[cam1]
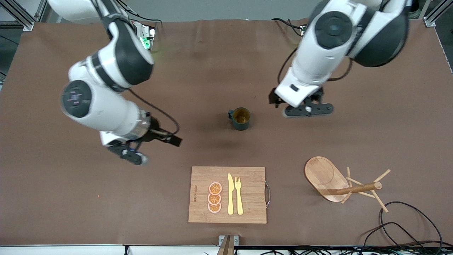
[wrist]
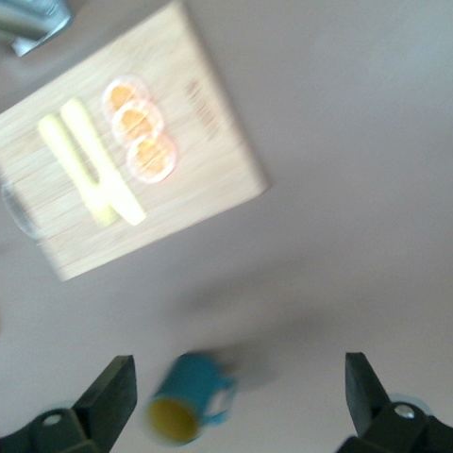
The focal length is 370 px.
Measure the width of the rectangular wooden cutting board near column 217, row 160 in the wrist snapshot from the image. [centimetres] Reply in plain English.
That'd be about 23.4 centimeters.
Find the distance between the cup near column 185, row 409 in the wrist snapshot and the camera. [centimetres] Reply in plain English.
The camera is 48.3 centimeters from the cup near column 185, row 409 in the wrist snapshot.
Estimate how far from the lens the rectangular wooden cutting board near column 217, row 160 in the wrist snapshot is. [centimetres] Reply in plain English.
That's 45.0 centimeters.
